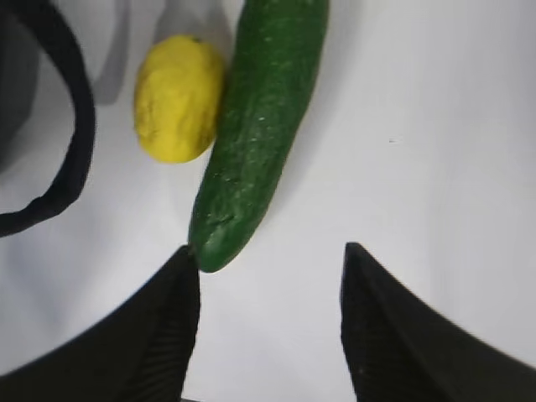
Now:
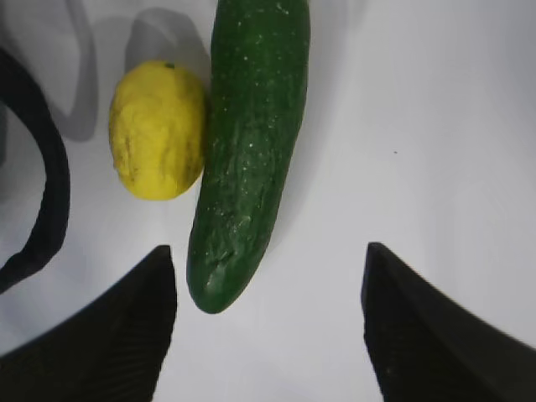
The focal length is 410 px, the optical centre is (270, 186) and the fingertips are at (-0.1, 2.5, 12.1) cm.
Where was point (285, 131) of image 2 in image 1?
[294, 109]
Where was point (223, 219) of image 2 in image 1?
[228, 184]
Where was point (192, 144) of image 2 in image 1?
[208, 114]
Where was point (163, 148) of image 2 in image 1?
[181, 115]
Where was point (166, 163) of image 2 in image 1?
[183, 128]
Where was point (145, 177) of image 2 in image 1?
[162, 139]
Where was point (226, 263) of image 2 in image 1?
[226, 225]
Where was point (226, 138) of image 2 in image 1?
[240, 111]
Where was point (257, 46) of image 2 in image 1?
[279, 29]
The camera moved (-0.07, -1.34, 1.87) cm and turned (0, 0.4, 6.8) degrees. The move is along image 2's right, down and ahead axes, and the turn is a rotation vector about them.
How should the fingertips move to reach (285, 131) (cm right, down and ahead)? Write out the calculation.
Same point in image 1: (294, 109)
Lens distortion: small
With the camera's turn undone = (294, 109) rotated by (0, -0.4, -6.8) degrees = (282, 107)
Shift in y = 107 - 131 = -24 px
Pixels from centre = 107 - 186 = -79 px
Depth = (focal length * move down - pixels from centre * move ahead) / shift = (410 * (-1.34) - (-79) * 1.87) / (-24) = (-549.4 - (-147.73)) / (-24) = -401.67 / (-24) = 16.7 cm
Right of the camera = (x - centre x) * depth / focal length = (285 - 270) * 16.7 / 410 = 0.6 cm
Down from the camera = (y - centre y) * depth / focal length = (131 - 186) * 16.7 / 410 = -2.2 cm
From the fingertips = (right, down, depth) - fingertips = (0.6, -2.2, 16.7) - (-0.1, 2.5, 12.1) = (0.7, -4.7, 4.6) cm
Between the fingers? no
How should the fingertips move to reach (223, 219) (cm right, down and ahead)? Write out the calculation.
Same point in image 1: (228, 184)
Lens distortion: small
With the camera's turn undone = (228, 184) rotated by (0, -0.4, -6.8) degrees = (225, 189)
Shift in y = 189 - 219 = -30 px
Pixels from centre = 189 - 186 = 3 px
Depth = (focal length * move down - pixels from centre * move ahead) / shift = (410 * (-1.34) - 3 * 1.87) / (-30) = (-549.4 - 5.61) / (-30) = -555.01 / (-30) = 18.5 cm
Right of the camera = (x - centre x) * depth / focal length = (223 - 270) * 18.5 / 410 = -2.1 cm
Down from the camera = (y - centre y) * depth / focal length = (219 - 186) * 18.5 / 410 = 1.5 cm
From the fingertips = (right, down, depth) - fingertips = (-2.1, 1.5, 18.5) - (-0.1, 2.5, 12.1) = (-2.0, -1.0, 6.4) cm
Between the fingers? no
